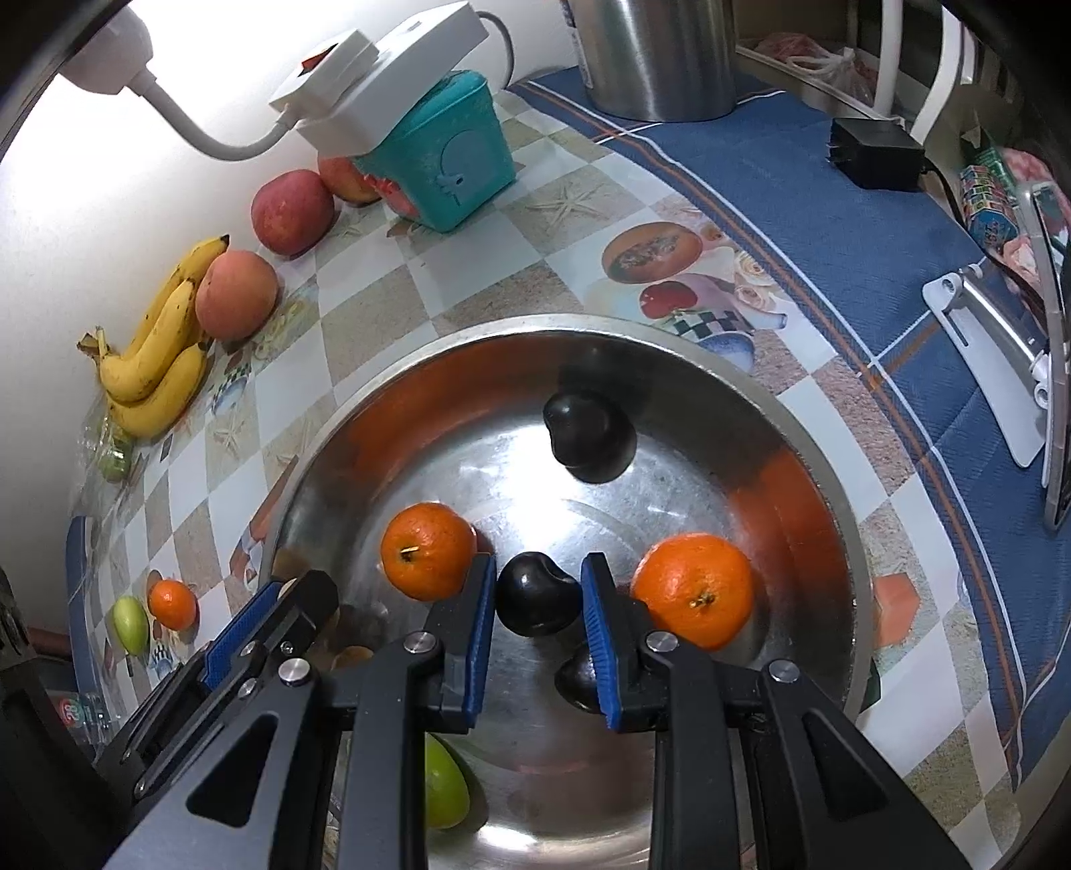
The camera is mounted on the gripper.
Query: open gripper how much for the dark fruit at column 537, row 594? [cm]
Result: 2.7 centimeters
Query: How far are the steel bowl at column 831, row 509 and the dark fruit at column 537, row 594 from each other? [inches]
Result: 3.7 inches
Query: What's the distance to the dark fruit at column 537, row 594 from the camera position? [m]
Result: 0.114 meters
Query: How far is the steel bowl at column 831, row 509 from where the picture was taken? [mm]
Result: 100 millimeters
